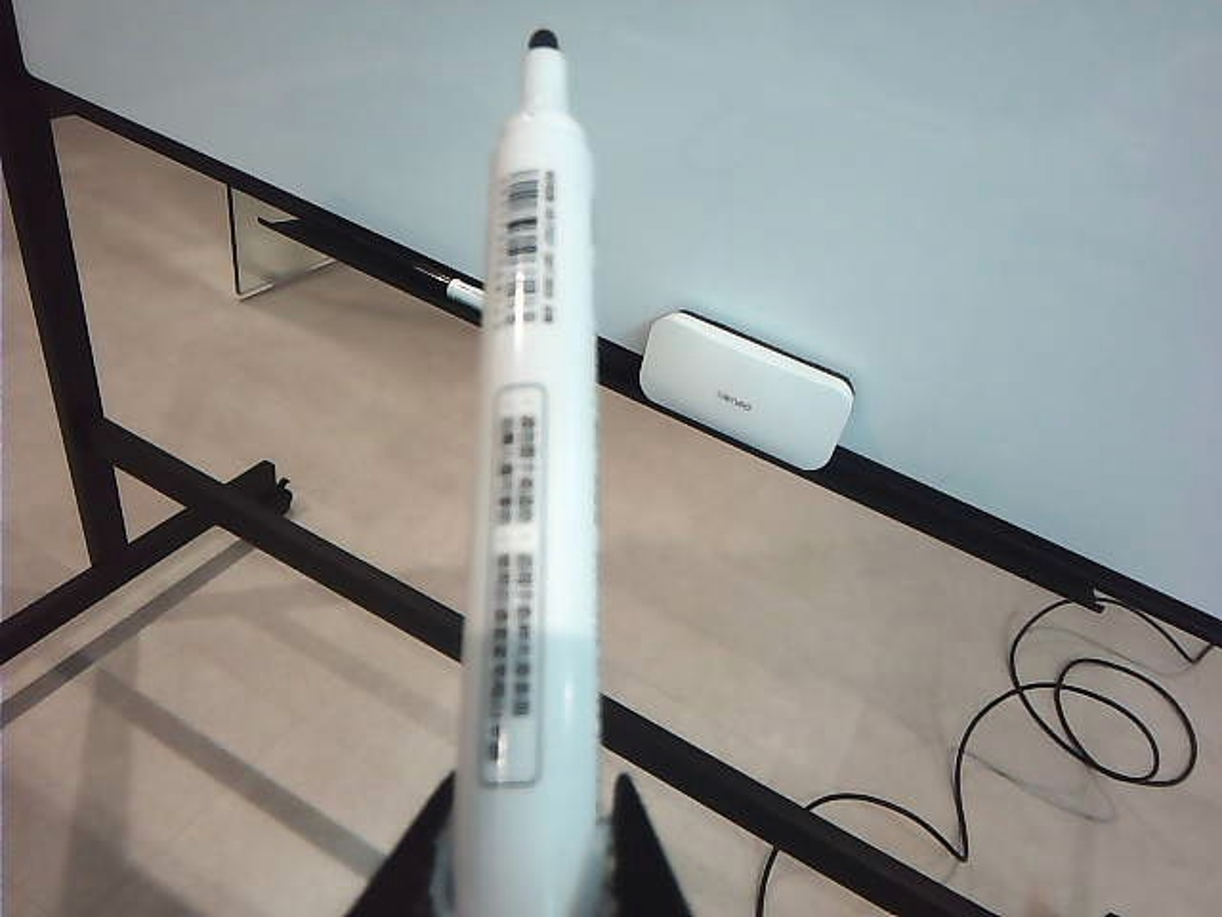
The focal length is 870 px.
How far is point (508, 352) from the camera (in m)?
0.102
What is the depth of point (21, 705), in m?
1.030
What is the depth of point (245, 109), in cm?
63.7
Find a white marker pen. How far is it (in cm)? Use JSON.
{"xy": [527, 854], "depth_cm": 8.0}
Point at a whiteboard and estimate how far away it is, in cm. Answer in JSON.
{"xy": [957, 201], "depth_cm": 44.3}
